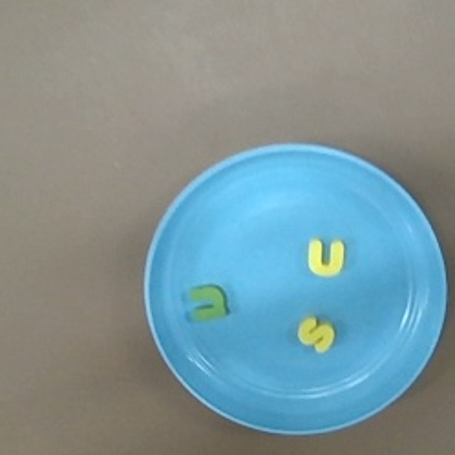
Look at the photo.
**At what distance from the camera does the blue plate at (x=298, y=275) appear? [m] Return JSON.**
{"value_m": 0.481}

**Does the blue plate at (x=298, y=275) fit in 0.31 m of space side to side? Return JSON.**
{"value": true}

